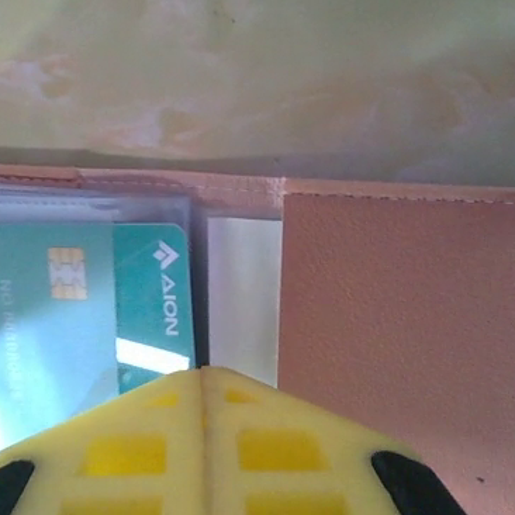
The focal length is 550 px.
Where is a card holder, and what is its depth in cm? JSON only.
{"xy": [398, 272], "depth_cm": 10.4}
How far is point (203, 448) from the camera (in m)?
0.066
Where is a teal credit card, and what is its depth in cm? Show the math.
Position in the image: (154, 300)
Endpoints: (117, 308), (190, 305)
Apparent size = √((190 - 117)² + (308 - 305)²) = 73 px
True size ≈ 1.5 cm
Depth = focal length · true size / apparent size = 550 · 1.5 / 73 = 11.3 cm
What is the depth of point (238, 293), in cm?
11.3
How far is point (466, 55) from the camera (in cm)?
9.7
